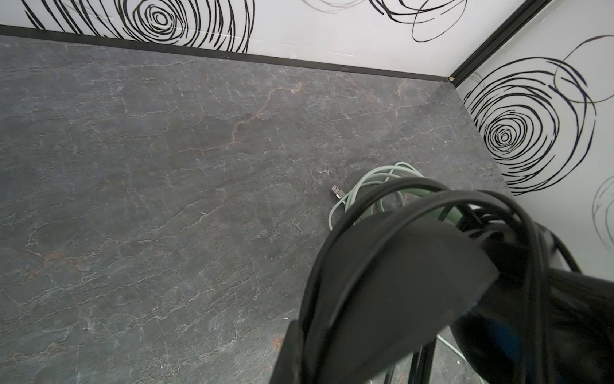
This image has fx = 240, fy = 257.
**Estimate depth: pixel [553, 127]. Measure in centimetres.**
It's roughly 55.5 centimetres from the lens.

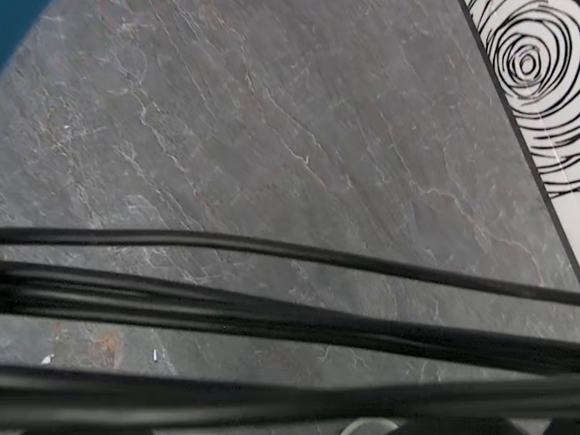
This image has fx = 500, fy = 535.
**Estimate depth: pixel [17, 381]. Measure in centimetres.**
It's roughly 8.3 centimetres from the lens.

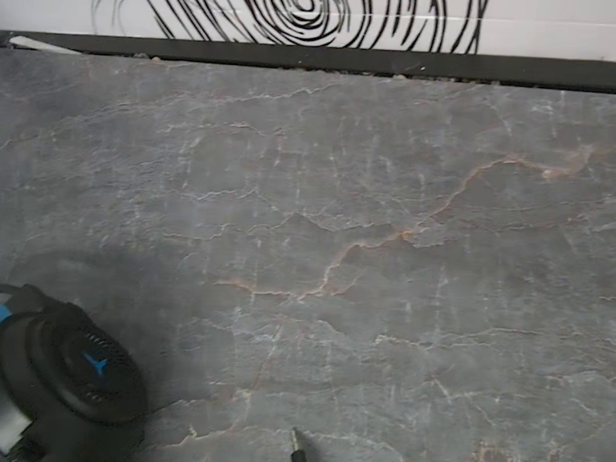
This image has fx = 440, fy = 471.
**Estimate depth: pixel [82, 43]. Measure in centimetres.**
It's roughly 50.8 centimetres from the lens.

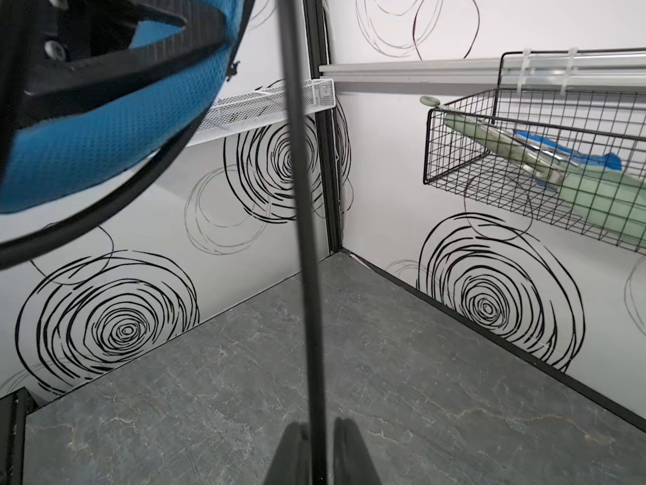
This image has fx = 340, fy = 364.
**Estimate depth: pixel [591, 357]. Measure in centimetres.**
It's roughly 52.8 centimetres from the lens.

